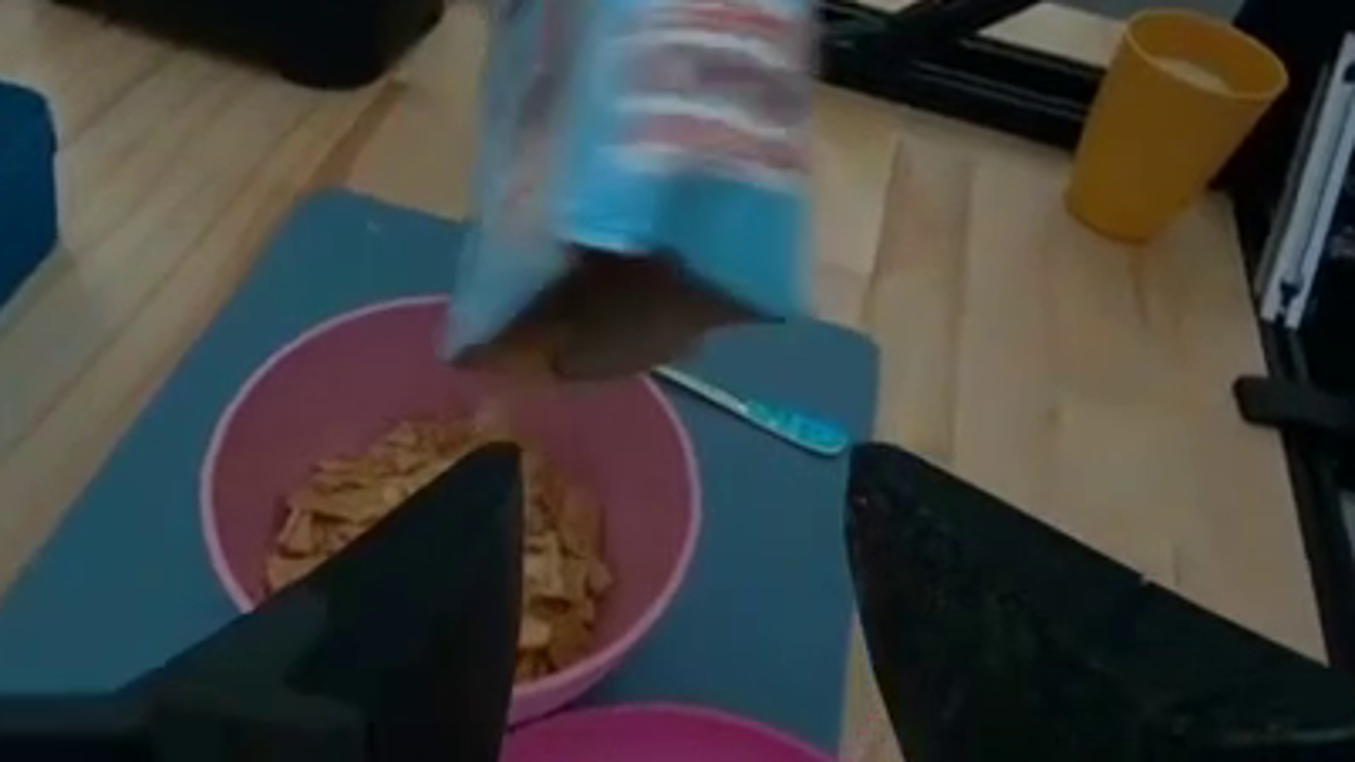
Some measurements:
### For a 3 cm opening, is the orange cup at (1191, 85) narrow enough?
no

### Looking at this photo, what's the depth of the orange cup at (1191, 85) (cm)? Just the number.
52.4

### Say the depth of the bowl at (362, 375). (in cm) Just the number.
39.1

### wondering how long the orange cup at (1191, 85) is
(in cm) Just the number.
12.4

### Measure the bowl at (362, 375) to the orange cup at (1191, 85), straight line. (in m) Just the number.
0.415

